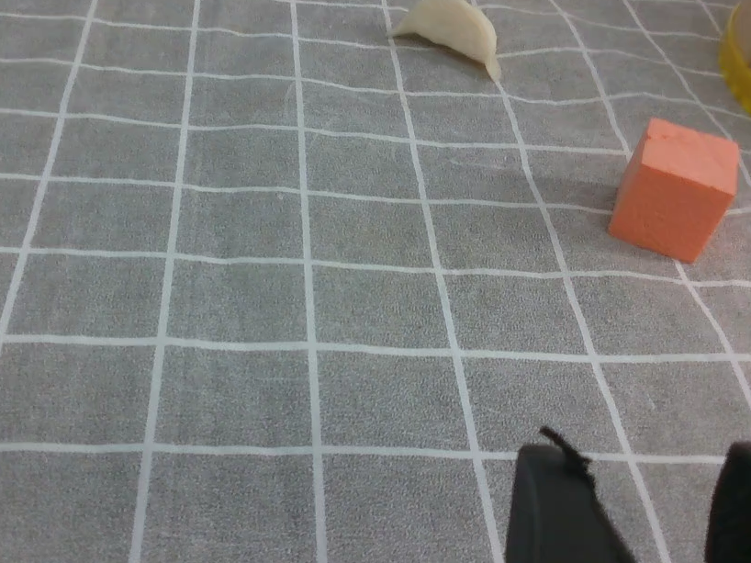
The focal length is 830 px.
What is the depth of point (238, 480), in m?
0.234
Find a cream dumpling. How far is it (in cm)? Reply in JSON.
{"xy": [447, 33], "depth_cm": 41.6}
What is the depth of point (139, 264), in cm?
29.0
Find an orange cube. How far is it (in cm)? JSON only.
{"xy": [674, 189], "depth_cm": 30.5}
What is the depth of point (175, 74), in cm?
37.7
